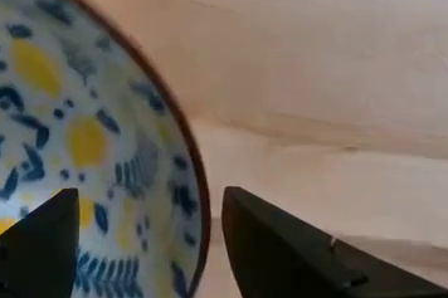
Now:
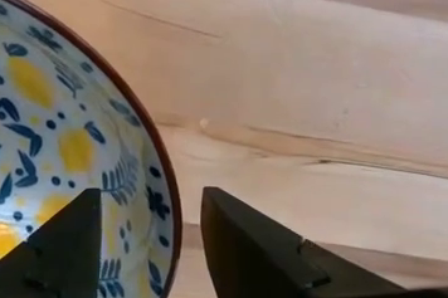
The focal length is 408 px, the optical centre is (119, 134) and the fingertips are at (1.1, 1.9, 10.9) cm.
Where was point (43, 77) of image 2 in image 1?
[50, 61]
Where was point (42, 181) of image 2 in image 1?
[49, 175]
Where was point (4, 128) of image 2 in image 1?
[8, 119]
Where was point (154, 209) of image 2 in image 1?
[178, 204]
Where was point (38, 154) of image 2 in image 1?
[45, 146]
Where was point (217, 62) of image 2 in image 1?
[237, 42]
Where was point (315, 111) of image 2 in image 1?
[342, 95]
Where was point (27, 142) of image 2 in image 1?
[33, 134]
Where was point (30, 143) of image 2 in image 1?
[37, 135]
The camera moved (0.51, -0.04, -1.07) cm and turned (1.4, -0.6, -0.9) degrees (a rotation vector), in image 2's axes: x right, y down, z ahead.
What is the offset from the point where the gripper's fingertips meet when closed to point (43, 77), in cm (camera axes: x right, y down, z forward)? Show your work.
Match in image 1: (50, 61)
Lens distortion: small
Corrected for the turn = (50, 61) rotated by (-1.4, 0.6, 0.9) degrees = (56, 70)
Parallax in x = 56 - 43 = 13 px
Pixels from centre = 56 - 119 = -63 px
Depth = (focal length * move right - pixels from centre * move ahead) / parallax = (408 * 0.51 - (-63) * (-1.07)) / 13 = (208.08 - 67.41) / 13 = 140.67 / 13 = 10.8 cm
Right of the camera = (x - centre x) * depth / focal length = (43 - 119) * 10.8 / 408 = -2.0 cm
Down from the camera = (y - centre y) * depth / focal length = (77 - 134) * 10.8 / 408 = -1.5 cm
Offset = (right, down, depth) - fingertips = (-2.0, -1.5, 10.8) - (1.1, 1.9, 10.9) = (-3.1, -3.4, -0.1) cm
Would closing now pinch that exact spot? no
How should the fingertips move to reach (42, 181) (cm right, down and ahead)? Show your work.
Match in image 1: (49, 175)
Lens distortion: small
Corrected for the turn = (49, 175) rotated by (-1.4, 0.6, 0.9) degrees = (52, 184)
Parallax in x = 52 - 42 = 10 px
Pixels from centre = 52 - 119 = -67 px
Depth = (focal length * move right - pixels from centre * move ahead) / parallax = (408 * 0.51 - (-67) * (-1.07)) / 10 = (208.08 - 71.69) / 10 = 136.39 / 10 = 13.6 cm
Right of the camera = (x - centre x) * depth / focal length = (42 - 119) * 13.6 / 408 = -2.6 cm
Down from the camera = (y - centre y) * depth / focal length = (181 - 134) * 13.6 / 408 = 1.6 cm
Offset = (right, down, depth) - fingertips = (-2.6, 1.6, 13.6) - (1.1, 1.9, 10.9) = (-3.7, -0.3, 2.7) cm
Would closing now pinch that exact spot? no
